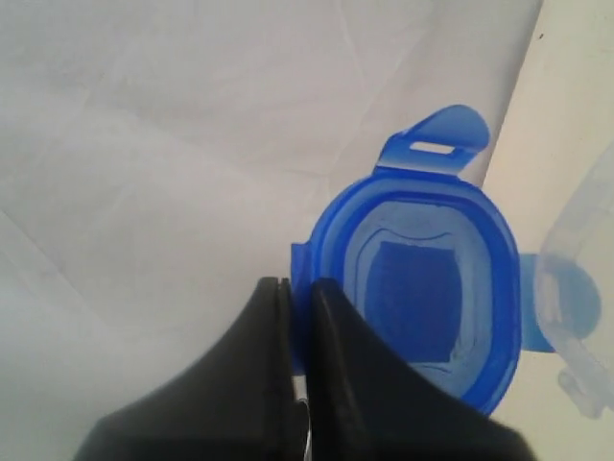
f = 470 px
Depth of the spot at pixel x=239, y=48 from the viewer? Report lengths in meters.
0.521

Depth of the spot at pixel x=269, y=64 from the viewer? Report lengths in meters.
0.525

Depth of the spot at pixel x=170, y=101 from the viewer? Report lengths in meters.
0.503

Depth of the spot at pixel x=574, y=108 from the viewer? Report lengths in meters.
0.442

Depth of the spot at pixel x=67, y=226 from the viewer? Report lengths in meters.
0.473

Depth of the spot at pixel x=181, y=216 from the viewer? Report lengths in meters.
0.494

